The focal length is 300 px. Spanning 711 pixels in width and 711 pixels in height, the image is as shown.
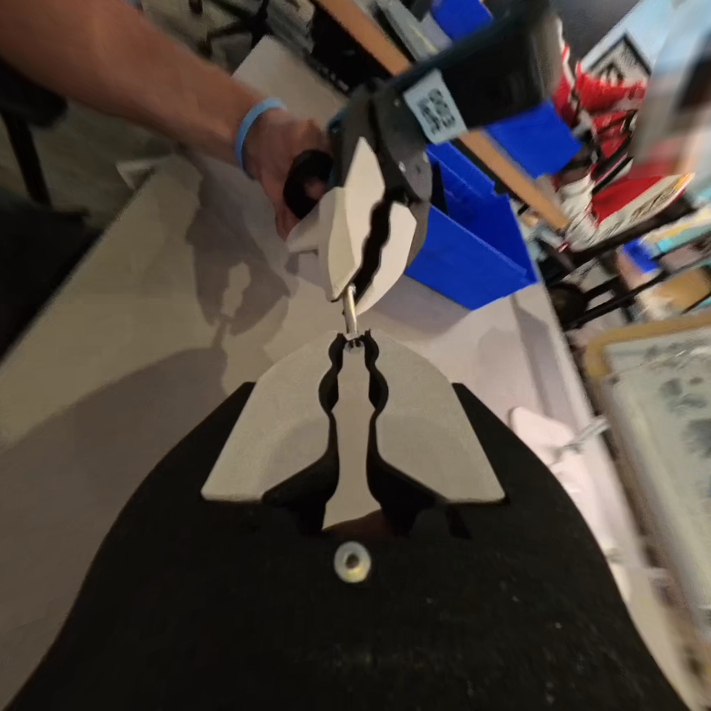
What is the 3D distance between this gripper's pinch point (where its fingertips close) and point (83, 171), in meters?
1.364

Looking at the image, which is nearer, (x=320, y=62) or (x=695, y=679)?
(x=695, y=679)

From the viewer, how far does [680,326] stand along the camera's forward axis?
0.321 m

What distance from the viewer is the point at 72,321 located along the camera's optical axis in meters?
0.190

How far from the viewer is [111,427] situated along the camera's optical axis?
0.179m

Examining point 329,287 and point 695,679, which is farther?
point 695,679

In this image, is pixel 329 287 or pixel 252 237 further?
pixel 252 237

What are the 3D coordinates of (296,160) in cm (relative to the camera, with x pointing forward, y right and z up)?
(17.2, -3.4, 11.3)

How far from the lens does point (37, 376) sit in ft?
0.561

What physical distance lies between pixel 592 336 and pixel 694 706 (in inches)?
123.37

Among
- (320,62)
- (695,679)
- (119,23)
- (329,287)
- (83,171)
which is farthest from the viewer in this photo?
(83,171)

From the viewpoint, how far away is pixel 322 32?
2.043ft

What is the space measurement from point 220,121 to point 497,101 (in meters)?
0.219

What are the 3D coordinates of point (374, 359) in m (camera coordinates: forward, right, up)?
(0.106, 0.007, -0.002)

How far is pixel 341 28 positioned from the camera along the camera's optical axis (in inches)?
24.31

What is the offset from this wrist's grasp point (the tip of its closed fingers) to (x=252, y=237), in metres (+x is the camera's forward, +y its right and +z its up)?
(0.157, -0.103, 0.109)

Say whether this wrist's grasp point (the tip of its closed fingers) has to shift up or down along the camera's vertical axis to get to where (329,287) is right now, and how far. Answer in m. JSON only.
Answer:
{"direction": "up", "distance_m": 0.025}

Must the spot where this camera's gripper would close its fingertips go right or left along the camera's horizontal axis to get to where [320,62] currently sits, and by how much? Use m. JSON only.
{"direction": "left", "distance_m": 0.077}

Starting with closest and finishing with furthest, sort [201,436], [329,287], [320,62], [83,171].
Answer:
[201,436] < [329,287] < [320,62] < [83,171]

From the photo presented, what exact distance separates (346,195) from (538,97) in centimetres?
11.6

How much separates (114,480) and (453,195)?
1.892 ft

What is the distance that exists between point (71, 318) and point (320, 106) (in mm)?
508

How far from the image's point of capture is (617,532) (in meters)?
0.443

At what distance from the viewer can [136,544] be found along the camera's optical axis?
0.055m

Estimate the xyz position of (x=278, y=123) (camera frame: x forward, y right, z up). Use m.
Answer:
(0.228, -0.059, 0.178)

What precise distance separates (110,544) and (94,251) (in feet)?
0.787

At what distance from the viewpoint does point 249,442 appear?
0.244 ft
